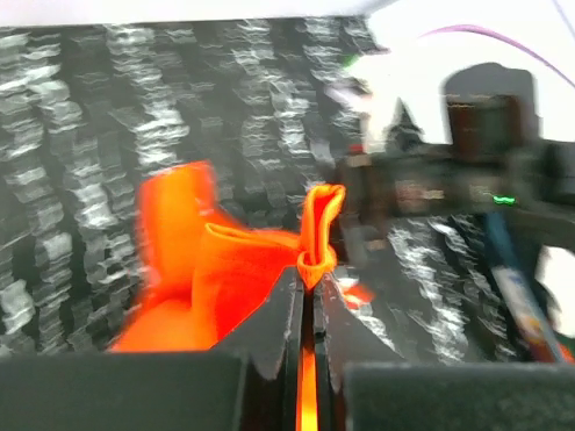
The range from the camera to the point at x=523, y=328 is 715mm.
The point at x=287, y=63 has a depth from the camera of 807mm.
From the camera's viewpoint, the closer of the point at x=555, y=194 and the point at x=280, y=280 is the point at x=280, y=280.
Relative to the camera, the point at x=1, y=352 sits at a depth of 521mm.
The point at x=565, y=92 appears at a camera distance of 740mm.
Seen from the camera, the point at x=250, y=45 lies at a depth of 796mm.
